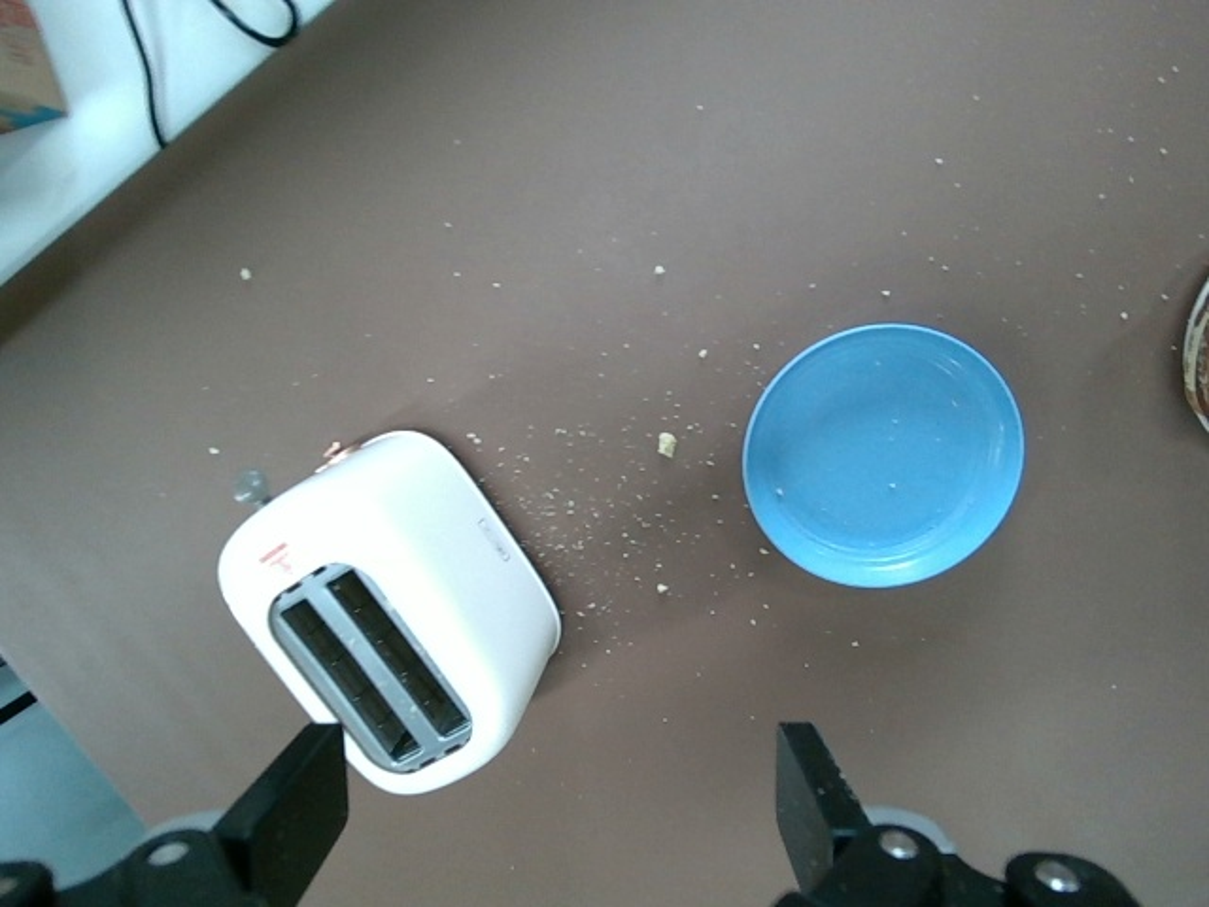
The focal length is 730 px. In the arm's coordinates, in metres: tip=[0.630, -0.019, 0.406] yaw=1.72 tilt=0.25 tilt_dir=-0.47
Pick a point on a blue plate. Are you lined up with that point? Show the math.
Blue plate: pixel (883, 448)
Going straight down, the gripper lands at: (677, 384)
Error right in the image ≈ 0.154 m
Error up in the image ≈ -0.046 m
Image right, in the arm's axes = (cos(yaw), sin(yaw)) = (cos(1.72), sin(1.72)) = (-0.149, 0.989)
Image up, in the arm's axes = (-sin(yaw), cos(yaw)) = (-0.989, -0.149)
Move = error right · image right + error up · image up = 0.154 · (-0.149, 0.989) + (-0.046) · (-0.989, -0.149) = (0.023, 0.159) m
Goal = tip + move = (0.630, -0.019) + (0.023, 0.159) = (0.653, 0.140) m
Length of the move = √(0.023² + 0.159²) = 0.161 m
Lined up (within 0.02 m)? 0.161 ≥ 0.02, so no
